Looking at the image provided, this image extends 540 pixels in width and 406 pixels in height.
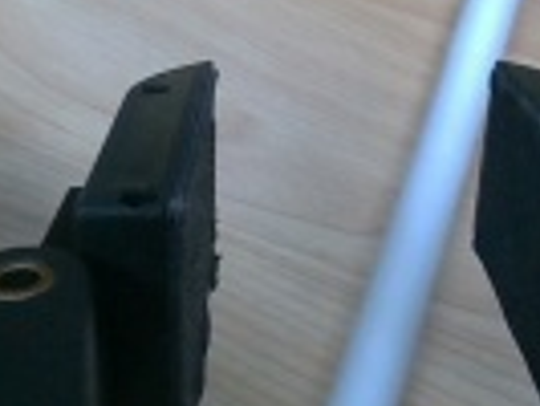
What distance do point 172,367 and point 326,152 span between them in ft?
0.413

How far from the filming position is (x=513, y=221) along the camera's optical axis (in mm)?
95

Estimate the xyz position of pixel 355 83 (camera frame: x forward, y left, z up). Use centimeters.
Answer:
(20.7, -2.0, 2.8)

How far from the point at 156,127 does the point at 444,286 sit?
11.3 centimetres

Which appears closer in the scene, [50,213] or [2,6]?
[50,213]

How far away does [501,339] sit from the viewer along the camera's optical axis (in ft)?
0.603

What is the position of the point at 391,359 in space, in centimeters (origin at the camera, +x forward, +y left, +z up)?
(17.3, -2.3, -2.9)

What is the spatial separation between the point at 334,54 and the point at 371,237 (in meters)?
0.047

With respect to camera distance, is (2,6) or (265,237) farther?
(2,6)

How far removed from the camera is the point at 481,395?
0.180 meters

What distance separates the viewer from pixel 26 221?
7.67 inches

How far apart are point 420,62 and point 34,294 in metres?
0.155

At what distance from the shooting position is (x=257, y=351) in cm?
18.4

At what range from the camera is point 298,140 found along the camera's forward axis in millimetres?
202

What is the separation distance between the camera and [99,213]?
75mm

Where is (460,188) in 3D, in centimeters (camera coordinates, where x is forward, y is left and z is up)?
(19.0, -4.1, 0.3)

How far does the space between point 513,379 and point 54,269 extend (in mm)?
130

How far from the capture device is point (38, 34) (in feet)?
0.702

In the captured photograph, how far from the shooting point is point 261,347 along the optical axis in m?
0.184

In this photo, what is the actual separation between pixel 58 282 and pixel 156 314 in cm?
1.0
